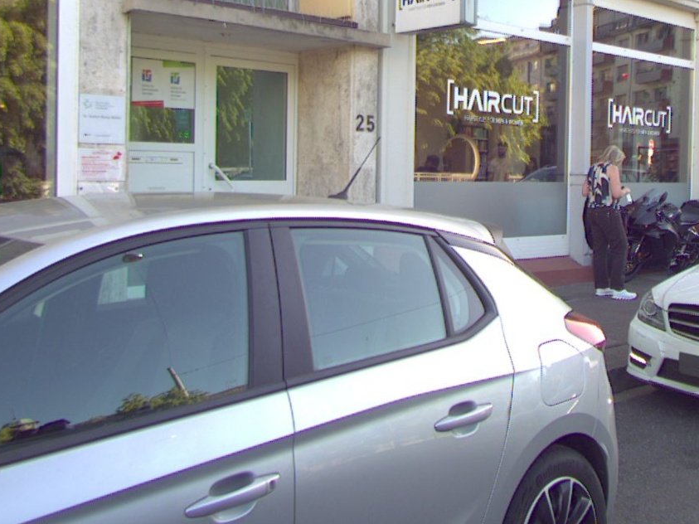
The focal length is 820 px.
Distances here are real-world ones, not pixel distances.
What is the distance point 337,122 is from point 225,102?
2.21 meters

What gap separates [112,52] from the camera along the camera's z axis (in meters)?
6.19

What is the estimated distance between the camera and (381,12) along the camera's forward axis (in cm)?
779

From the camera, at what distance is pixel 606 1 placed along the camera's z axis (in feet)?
33.4

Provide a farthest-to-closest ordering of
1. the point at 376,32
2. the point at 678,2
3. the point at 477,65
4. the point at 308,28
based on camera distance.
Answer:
the point at 477,65 → the point at 678,2 → the point at 376,32 → the point at 308,28

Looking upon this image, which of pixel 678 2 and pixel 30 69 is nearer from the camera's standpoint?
pixel 30 69

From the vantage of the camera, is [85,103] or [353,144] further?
[353,144]

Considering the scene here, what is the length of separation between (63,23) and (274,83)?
2966 millimetres

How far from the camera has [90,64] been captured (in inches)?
240

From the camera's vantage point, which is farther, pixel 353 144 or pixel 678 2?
pixel 678 2

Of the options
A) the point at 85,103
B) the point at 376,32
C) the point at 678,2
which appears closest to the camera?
the point at 85,103

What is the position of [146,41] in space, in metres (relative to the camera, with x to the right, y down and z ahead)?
(-1.79, -1.88, 7.23)

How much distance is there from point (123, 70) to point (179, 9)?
614 millimetres

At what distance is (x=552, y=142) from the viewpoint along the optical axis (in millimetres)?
9883

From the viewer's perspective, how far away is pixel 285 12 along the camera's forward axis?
6837mm

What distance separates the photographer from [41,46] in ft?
22.4

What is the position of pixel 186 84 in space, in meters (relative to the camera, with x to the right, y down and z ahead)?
(-1.50, -1.58, 7.53)

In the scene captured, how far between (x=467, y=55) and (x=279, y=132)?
315 inches

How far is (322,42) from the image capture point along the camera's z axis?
7818 mm

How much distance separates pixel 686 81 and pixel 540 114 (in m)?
3.66

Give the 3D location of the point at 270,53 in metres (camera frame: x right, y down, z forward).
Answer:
(-0.78, -1.98, 8.01)

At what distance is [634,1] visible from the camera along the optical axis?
34.6 feet

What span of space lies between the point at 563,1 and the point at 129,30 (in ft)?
19.1
